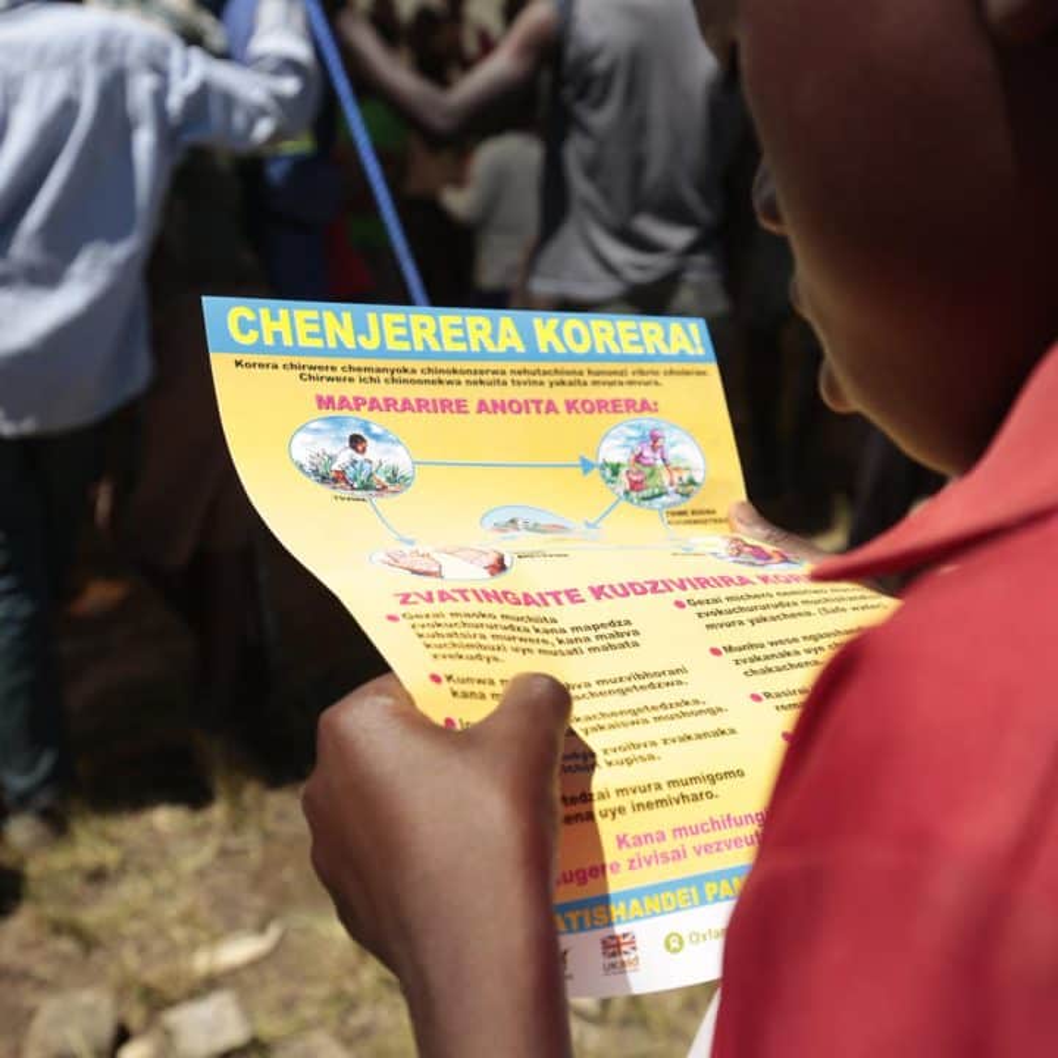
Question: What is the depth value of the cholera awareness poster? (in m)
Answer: 0.814 m

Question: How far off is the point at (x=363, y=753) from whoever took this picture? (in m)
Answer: 0.725 m

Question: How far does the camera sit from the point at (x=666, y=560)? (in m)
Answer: 0.847 m

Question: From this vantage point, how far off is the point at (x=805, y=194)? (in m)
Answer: 0.633 m

